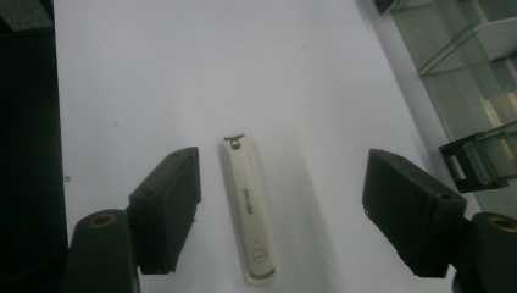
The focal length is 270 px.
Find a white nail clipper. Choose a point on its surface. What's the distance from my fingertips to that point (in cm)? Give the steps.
Where the fingertips would meet: pixel (278, 162), depth ≈ 11.2 cm
White nail clipper: pixel (257, 249), depth ≈ 12.2 cm
Forward = object depth - fingertip depth = 12.2 - 11.2 = 1.0 cm
Right of the fingertips ≈ -0.9 cm
Down from the fingertips ≈ 4.1 cm
Distance = √(forward² + right² + down²) = √(1.0² + (-0.9)² + 4.1²) = 4.3 cm
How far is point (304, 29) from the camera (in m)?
0.17
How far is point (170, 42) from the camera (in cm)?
15.8
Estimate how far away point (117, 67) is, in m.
0.15
